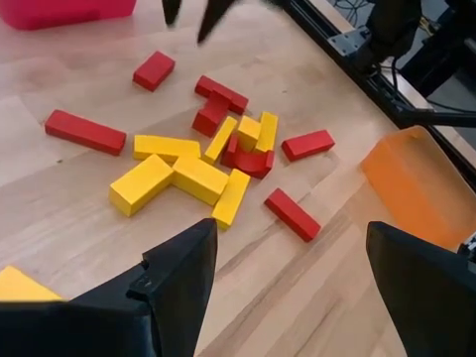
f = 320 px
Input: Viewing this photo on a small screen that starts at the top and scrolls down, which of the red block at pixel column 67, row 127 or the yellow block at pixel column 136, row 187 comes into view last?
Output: The yellow block.
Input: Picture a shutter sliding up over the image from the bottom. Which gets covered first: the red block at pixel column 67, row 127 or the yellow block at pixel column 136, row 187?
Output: The yellow block.
